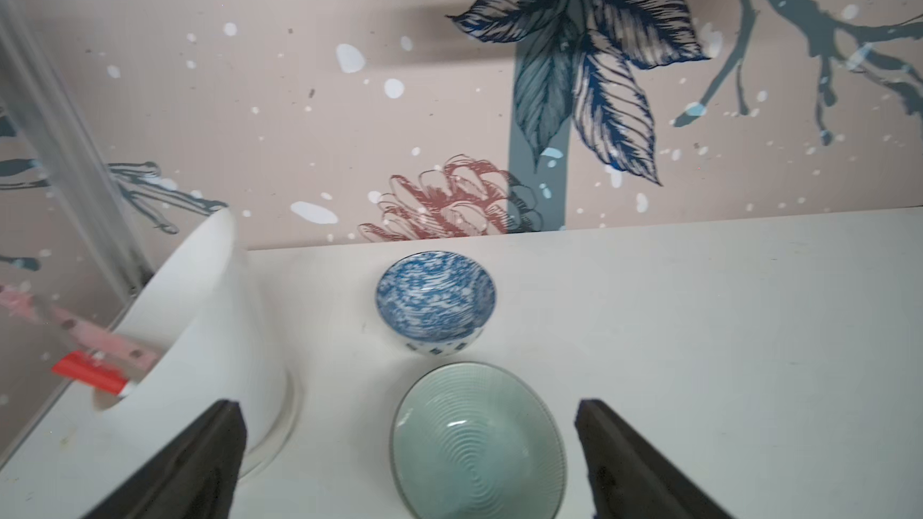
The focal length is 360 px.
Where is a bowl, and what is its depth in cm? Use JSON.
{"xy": [478, 451], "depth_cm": 26.1}
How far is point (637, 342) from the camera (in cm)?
35.6
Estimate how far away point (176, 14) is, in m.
0.39
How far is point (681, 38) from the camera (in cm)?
44.0
